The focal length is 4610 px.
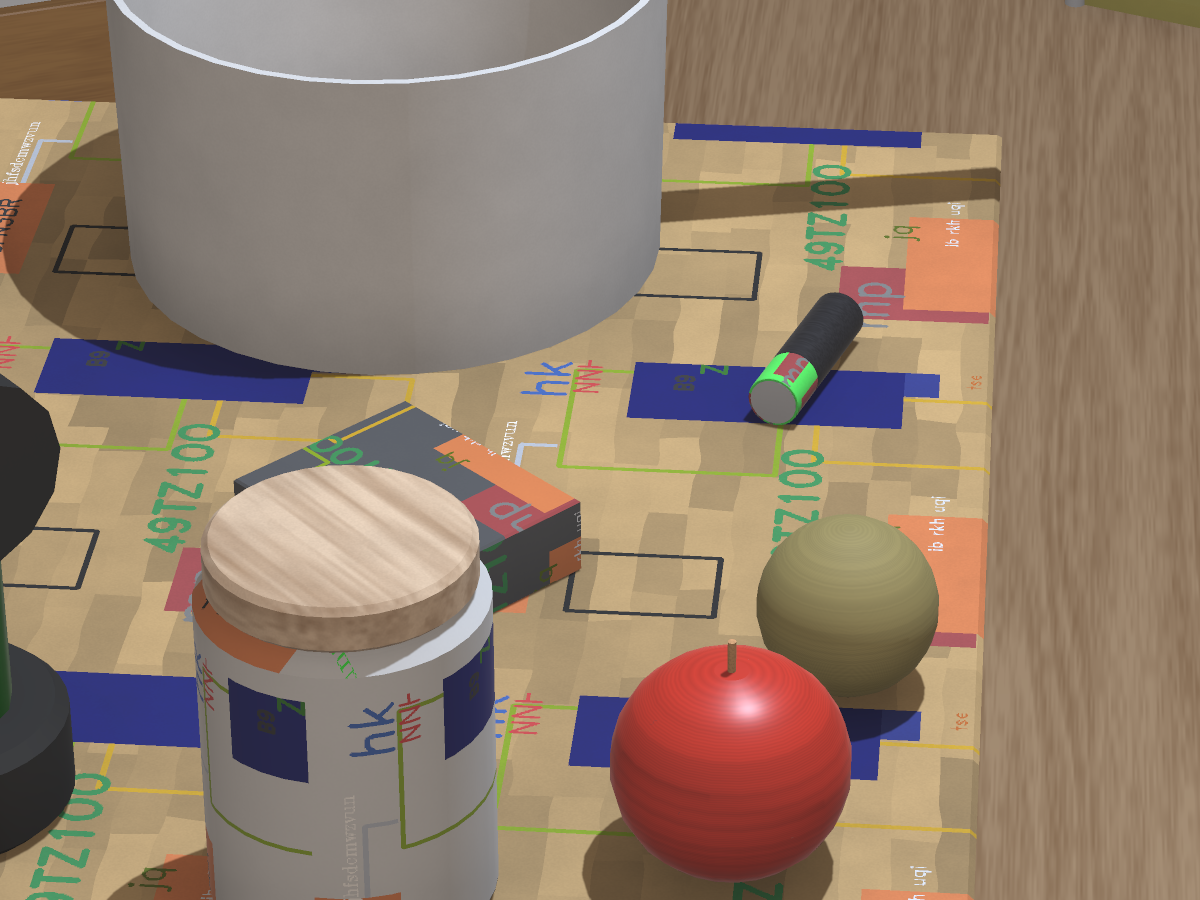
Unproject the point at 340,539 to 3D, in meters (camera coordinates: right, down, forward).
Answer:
(-0.073, 0.025, 1.288)

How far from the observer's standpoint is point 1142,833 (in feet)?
7.99

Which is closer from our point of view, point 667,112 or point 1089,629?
point 1089,629

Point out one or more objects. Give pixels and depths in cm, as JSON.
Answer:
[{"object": "jar", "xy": [346, 691], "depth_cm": 126.6}]

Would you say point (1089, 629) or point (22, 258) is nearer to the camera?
point (22, 258)

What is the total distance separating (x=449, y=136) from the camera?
1560mm

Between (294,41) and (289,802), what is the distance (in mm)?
521

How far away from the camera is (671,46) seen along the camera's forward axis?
3.23 meters

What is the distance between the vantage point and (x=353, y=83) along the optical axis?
1.55 meters

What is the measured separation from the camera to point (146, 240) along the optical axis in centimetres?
163.9

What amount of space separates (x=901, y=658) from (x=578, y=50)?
27.3 centimetres

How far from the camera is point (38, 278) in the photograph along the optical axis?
1668 millimetres

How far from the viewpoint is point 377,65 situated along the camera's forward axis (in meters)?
1.76

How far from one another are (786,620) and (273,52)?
42.8 cm

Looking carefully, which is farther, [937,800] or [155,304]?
[155,304]

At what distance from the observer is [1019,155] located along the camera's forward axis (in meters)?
3.09

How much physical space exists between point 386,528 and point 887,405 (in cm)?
33.8

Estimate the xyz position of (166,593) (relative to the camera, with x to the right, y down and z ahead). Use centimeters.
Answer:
(-14.0, 4.6, 149.0)
